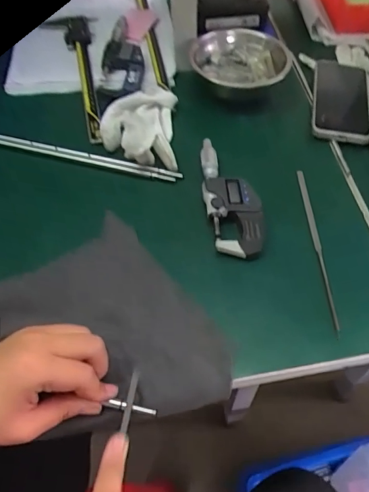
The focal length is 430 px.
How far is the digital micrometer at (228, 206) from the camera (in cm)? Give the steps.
Endpoints: (209, 139), (239, 258)
True span ≈ 12.7 cm
Apparent span = √((239 - 209)² + (258 - 139)²) = 123 px
Distance from the camera = focal length × true span / apparent span = 430 × 12.7 / 123 = 44.4 cm
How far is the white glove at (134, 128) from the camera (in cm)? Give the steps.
Endpoints: (149, 88), (149, 165)
True span ≈ 8.5 cm
Apparent span = 165 - 88 = 77 px
Distance from the camera = focal length × true span / apparent span = 430 × 8.5 / 77 = 47.5 cm
